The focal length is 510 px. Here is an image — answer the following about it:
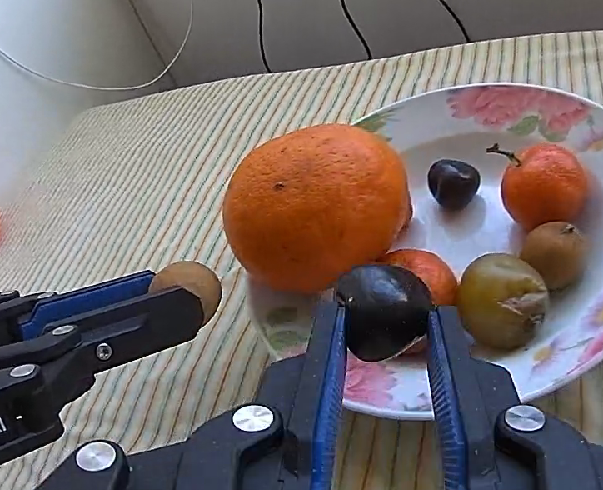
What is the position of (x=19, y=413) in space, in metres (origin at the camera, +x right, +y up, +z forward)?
(-0.064, -0.038, 0.097)

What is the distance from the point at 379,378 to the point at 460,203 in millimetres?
97

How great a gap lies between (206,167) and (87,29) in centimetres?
35.9

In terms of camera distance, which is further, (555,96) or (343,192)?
(555,96)

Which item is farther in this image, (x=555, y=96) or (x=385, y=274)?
(x=555, y=96)

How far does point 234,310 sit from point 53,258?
7.23 inches

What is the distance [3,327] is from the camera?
159 mm

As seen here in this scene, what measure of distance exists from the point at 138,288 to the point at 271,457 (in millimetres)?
114

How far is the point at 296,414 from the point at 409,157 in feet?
0.624

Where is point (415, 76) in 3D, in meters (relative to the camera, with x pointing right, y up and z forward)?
(0.076, 0.115, 0.330)

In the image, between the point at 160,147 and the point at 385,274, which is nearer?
the point at 385,274

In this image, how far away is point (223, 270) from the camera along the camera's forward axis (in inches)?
10.83

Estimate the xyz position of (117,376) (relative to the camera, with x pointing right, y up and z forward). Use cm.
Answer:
(-9.6, -6.8, 24.7)

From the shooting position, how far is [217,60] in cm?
60.3

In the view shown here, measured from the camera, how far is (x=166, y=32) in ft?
2.020

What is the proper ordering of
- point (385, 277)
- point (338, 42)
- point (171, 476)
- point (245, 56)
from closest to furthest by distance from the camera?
point (171, 476)
point (385, 277)
point (338, 42)
point (245, 56)

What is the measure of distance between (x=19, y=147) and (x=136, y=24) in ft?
0.802

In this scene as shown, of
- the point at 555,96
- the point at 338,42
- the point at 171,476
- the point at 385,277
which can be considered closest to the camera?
the point at 171,476

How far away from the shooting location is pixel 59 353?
0.119 meters

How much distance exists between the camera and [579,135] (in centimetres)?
20.1

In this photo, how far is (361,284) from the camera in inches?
4.67

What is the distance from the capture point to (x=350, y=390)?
0.538 feet

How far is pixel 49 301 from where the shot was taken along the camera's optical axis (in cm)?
16.3
